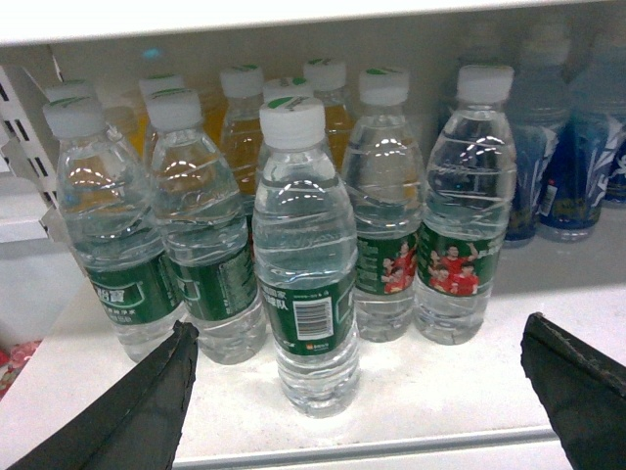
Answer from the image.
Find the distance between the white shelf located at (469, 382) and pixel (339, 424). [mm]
My estimate is 112 millimeters.

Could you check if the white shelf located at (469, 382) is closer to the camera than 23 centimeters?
no

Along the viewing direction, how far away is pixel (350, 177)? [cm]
It's roughly 27.4 centimeters from the lens.

